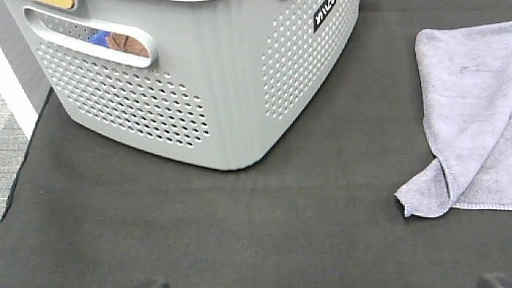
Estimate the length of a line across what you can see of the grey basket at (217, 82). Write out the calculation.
Real size: about 29.5 cm
Edges: (40, 65), (333, 65)
Apparent size = 333 - 40 = 293 px
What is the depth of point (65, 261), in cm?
42.1
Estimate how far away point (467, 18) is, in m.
0.681
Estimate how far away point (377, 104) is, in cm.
56.1
